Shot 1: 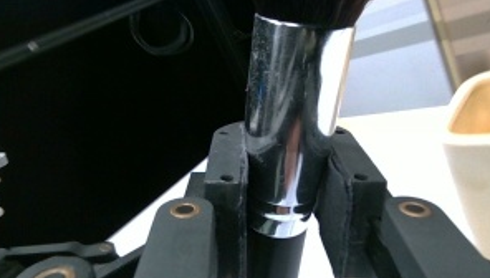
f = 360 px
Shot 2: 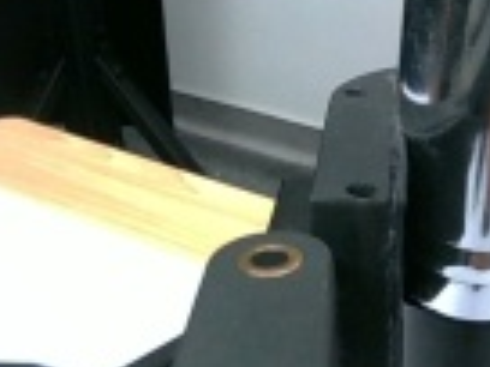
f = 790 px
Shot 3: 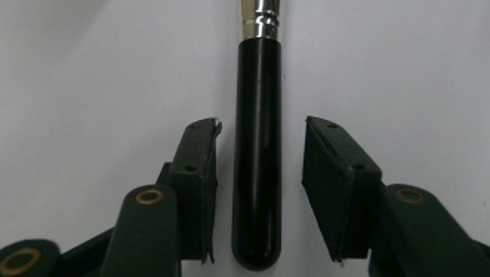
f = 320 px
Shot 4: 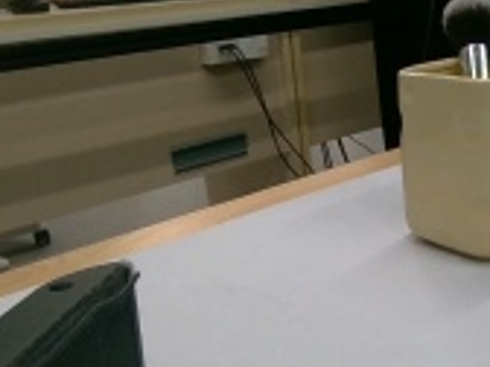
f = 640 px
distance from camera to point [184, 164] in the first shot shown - 1.6m
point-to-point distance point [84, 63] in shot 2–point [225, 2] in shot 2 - 0.3m
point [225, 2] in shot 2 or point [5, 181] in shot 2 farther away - point [225, 2] in shot 2
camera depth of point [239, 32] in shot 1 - 1.6m
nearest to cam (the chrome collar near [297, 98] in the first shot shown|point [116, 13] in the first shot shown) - the chrome collar near [297, 98] in the first shot shown
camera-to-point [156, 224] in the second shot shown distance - 0.5m
